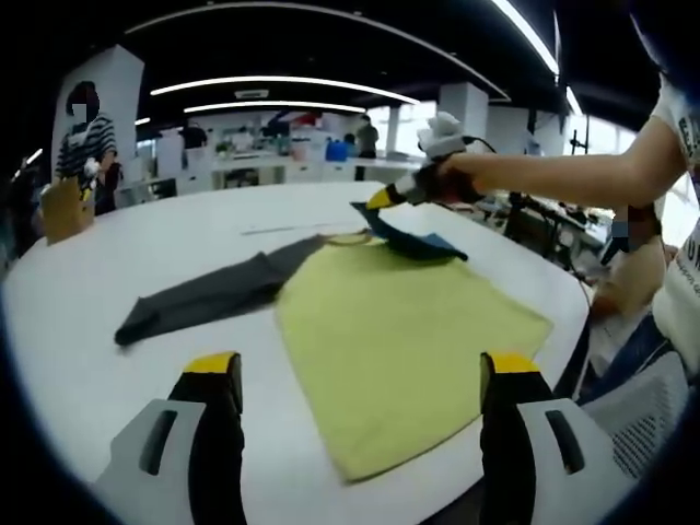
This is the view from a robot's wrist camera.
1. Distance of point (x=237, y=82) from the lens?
Roughly 381.5 cm.
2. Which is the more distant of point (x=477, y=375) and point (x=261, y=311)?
Point (x=261, y=311).
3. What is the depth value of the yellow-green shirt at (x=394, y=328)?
Roughly 27.2 cm.
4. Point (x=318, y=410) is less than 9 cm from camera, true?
No.
